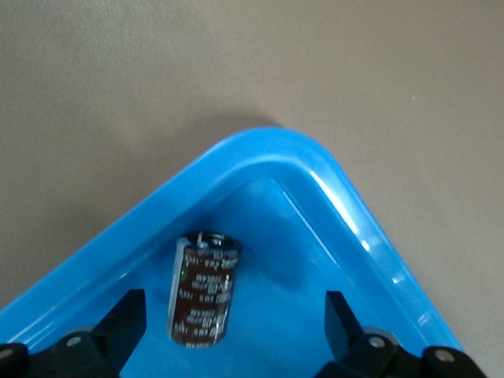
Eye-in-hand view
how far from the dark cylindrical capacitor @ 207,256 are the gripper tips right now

It's 5.2 centimeters.

